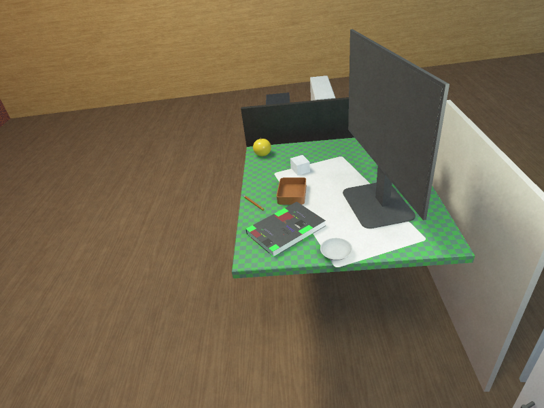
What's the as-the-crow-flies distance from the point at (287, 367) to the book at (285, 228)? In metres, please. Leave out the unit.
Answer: 0.71
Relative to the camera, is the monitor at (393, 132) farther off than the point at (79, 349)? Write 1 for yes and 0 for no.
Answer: 0
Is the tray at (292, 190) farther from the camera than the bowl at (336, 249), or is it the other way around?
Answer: tray
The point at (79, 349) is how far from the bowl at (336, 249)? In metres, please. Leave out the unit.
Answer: 1.33
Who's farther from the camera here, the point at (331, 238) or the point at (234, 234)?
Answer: point at (234, 234)
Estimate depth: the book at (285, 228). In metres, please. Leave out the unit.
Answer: 1.16
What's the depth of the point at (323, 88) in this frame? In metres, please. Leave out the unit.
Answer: 2.47
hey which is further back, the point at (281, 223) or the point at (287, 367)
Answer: point at (287, 367)
